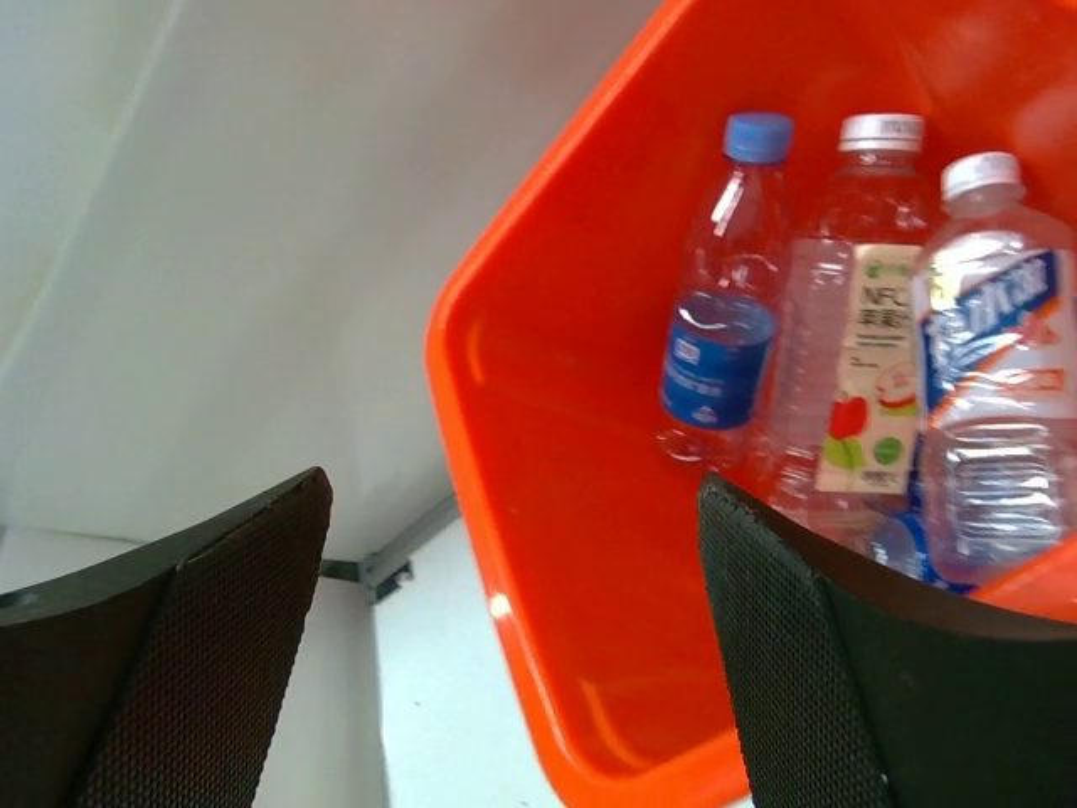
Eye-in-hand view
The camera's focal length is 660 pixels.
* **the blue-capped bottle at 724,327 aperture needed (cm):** 5.7
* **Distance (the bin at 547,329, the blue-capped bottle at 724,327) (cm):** 10.6
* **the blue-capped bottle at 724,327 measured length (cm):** 20.5
